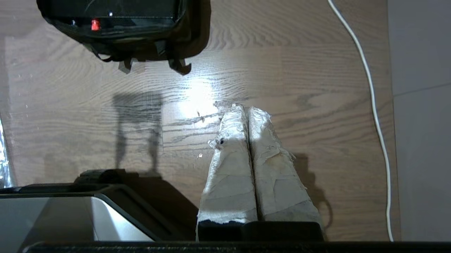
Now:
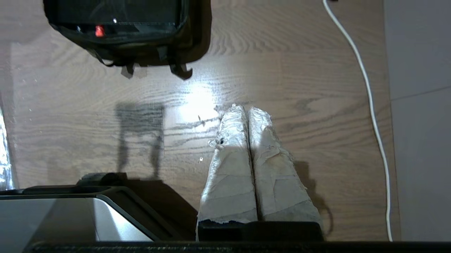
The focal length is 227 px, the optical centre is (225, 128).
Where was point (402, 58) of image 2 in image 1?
[406, 52]
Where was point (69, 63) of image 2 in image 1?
[66, 58]
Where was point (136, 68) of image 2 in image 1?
[133, 63]
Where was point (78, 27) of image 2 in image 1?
[73, 21]
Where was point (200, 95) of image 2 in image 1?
[199, 90]
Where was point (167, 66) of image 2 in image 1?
[166, 61]
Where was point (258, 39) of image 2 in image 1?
[259, 33]
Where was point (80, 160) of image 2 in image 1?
[78, 157]
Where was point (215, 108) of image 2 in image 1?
[214, 104]
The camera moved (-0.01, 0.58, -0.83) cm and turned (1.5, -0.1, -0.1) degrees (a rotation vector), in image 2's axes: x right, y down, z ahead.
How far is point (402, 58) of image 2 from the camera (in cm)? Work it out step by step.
Match in image 1: (406, 52)
Lens distortion: small
Without the rotation = (406, 52) rotated by (-1.5, 0.1, 0.1) degrees = (405, 59)
Disparity in x = 405 - 402 = 3 px, too small to triangulate
Depth by eye ≈ 54.7 cm
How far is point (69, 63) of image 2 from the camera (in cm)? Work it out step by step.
Match in image 1: (66, 58)
Lens distortion: small
Without the rotation = (66, 58) rotated by (-1.5, 0.1, 0.1) degrees = (68, 64)
Disparity in x = 68 - 69 = -1 px, too small to triangulate
Depth by eye ≈ 64.4 cm
